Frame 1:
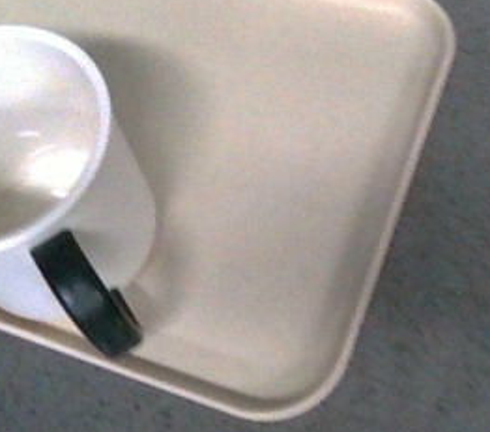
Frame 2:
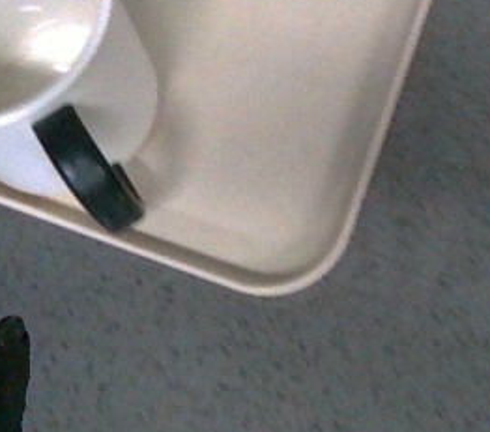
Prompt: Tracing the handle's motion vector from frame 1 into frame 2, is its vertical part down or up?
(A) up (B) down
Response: A

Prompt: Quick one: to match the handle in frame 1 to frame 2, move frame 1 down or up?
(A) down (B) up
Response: B

